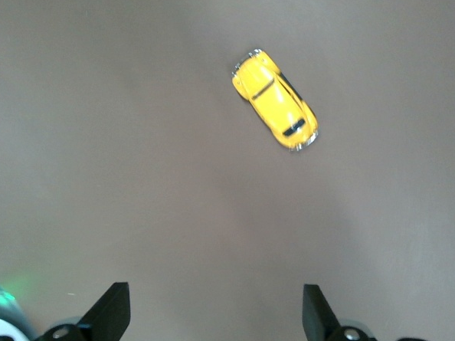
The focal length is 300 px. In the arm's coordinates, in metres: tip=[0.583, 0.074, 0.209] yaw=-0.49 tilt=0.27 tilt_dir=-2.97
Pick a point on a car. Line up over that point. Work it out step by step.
Car: at (260, 81)
Going straight down, the gripper lands at: (263, 186)
Error right in the picture ≈ 0.000 m
Error up in the picture ≈ 0.118 m
Picture right, in the arm's axes = (cos(yaw), sin(yaw)) = (cos(-0.49), sin(-0.49)) = (0.882, -0.471)
Picture up, in the arm's axes = (-sin(yaw), cos(yaw)) = (0.471, 0.882)
Move = error right · picture right + error up · picture up = 0.000 · (0.882, -0.471) + 0.118 · (0.471, 0.882) = (0.056, 0.104) m
Goal = tip + move = (0.583, 0.074) + (0.056, 0.104) = (0.639, 0.178) m
Length of the move = √(0.056² + 0.104²) = 0.118 m
Lined up to begin with (within 0.02 m)? 0.118 ≥ 0.02, so no
